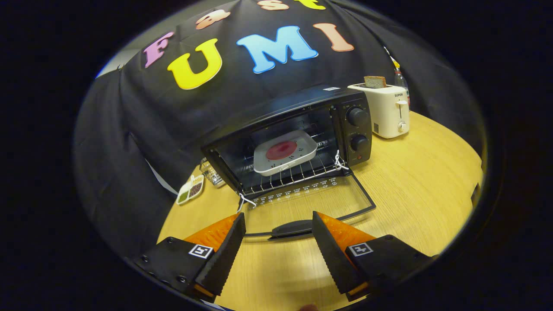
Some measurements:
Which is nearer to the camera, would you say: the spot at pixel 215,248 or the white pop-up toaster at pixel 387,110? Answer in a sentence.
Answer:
Measured from the camera, the closer of the spot at pixel 215,248 and the white pop-up toaster at pixel 387,110 is the spot at pixel 215,248.
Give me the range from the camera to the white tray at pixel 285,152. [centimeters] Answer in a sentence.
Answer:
The distance from the camera to the white tray at pixel 285,152 is 32.6 centimeters.
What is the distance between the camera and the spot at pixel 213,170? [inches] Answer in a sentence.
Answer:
The z-distance from the camera to the spot at pixel 213,170 is 16.9 inches.
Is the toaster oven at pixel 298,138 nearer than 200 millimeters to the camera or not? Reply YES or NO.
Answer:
NO
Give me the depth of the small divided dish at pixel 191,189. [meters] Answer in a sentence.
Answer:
The distance from the camera to the small divided dish at pixel 191,189 is 0.477 meters.
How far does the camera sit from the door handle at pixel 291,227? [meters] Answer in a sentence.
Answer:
The door handle at pixel 291,227 is at a depth of 0.202 meters.
